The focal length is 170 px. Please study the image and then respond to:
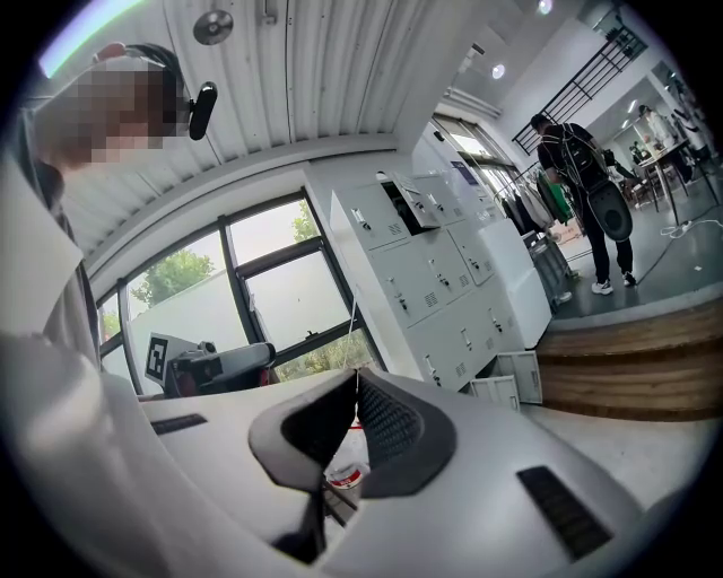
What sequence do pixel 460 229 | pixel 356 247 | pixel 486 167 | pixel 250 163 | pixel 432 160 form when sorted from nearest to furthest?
pixel 356 247 → pixel 460 229 → pixel 250 163 → pixel 432 160 → pixel 486 167

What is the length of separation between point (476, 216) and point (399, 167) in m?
1.09

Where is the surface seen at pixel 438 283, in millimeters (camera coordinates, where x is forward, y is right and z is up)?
(932, 444, 3)

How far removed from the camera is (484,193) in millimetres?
2008

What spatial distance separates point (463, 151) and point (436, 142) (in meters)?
1.21

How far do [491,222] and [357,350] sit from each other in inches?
66.81

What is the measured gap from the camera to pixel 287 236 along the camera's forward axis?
1572 mm

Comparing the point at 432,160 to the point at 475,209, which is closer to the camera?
the point at 475,209

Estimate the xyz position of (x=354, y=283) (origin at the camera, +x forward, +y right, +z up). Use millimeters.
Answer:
(1441, -67, 5)

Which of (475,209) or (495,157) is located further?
(495,157)

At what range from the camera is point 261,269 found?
1.42 meters

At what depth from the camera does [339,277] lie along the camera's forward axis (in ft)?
5.09

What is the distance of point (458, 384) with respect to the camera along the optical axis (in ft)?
2.68

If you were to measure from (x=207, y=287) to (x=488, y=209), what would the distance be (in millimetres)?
3445

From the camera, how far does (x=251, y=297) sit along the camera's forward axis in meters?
1.34

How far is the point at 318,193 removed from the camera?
1422mm

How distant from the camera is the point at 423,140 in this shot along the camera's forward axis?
202.2 centimetres
